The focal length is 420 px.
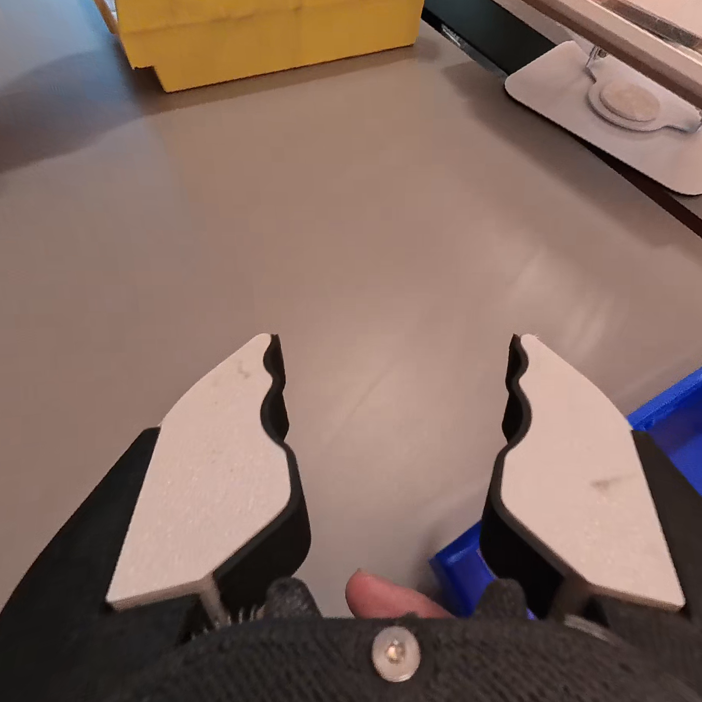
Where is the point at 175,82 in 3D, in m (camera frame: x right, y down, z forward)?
(-0.151, -0.235, 0.395)

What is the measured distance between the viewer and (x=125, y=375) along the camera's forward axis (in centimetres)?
26.5

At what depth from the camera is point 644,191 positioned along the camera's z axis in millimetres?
358

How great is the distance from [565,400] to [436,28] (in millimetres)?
569

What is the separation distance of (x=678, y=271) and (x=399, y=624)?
379 millimetres

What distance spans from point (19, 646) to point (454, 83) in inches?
20.00

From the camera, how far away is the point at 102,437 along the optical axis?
246mm

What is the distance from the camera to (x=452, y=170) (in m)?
0.363

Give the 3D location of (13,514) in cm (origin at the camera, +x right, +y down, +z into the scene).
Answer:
(-16.6, 8.3, 22.6)

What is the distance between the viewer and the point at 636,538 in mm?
61

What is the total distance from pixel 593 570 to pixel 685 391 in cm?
12.9

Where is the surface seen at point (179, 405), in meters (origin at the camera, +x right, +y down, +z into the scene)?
(-0.038, 0.013, 0.099)

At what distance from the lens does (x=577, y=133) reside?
0.388 metres

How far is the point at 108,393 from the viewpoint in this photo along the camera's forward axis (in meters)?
0.259

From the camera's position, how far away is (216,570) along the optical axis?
0.064 m

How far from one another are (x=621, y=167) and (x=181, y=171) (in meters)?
0.390

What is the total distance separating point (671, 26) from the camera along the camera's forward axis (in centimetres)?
27.1
